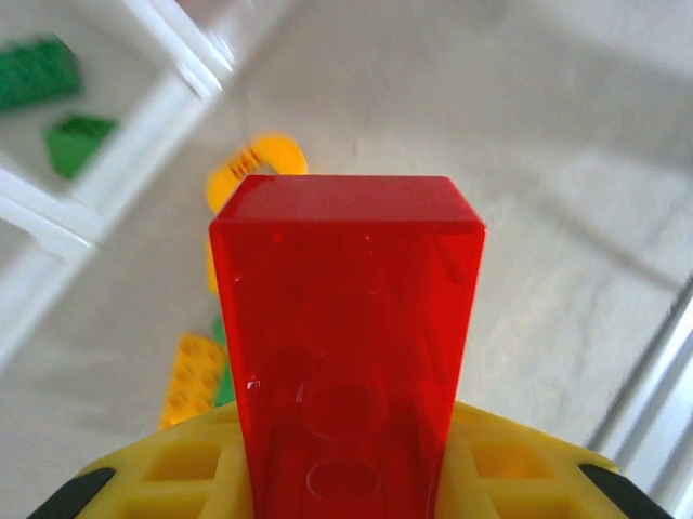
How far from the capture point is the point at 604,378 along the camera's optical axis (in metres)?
0.278

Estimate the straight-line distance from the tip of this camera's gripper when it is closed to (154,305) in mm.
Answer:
214

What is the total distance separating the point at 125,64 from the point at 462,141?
234 mm

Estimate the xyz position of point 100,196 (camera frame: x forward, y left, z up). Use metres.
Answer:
(0.238, 0.135, 0.037)

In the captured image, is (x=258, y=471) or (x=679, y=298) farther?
(x=679, y=298)

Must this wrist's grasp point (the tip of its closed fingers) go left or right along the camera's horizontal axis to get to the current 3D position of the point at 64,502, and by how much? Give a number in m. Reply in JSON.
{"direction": "left", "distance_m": 0.037}

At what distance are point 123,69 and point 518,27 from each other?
10.84 inches

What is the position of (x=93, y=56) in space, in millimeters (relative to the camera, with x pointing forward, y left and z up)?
(282, 165, 137)

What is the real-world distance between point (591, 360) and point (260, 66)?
0.298 m

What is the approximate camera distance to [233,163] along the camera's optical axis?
0.250 meters

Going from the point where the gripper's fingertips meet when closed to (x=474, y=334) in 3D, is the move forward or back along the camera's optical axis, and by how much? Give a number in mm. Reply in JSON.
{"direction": "forward", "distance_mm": 185}

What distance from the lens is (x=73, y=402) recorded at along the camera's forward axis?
26.2 cm

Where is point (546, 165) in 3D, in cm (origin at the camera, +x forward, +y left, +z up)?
(29.1, -14.2, 6.6)

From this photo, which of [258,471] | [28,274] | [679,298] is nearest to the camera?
[258,471]

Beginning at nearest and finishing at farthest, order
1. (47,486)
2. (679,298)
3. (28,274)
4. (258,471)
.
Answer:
(258,471) < (28,274) < (47,486) < (679,298)

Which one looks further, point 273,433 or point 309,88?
point 309,88

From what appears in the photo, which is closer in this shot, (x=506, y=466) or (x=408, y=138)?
(x=506, y=466)

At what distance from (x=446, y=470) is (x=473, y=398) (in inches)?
9.06

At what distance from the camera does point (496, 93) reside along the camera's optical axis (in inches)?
11.61

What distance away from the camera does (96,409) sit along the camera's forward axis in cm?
26.2

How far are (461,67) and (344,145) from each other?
0.330 feet

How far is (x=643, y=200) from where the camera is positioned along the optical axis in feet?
0.957

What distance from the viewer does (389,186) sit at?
0.213 ft

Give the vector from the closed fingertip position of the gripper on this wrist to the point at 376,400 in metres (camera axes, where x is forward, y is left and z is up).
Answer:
(-0.030, -0.005, 0.014)

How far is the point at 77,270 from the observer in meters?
0.270

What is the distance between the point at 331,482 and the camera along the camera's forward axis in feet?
0.225

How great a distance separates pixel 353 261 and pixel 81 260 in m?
0.244
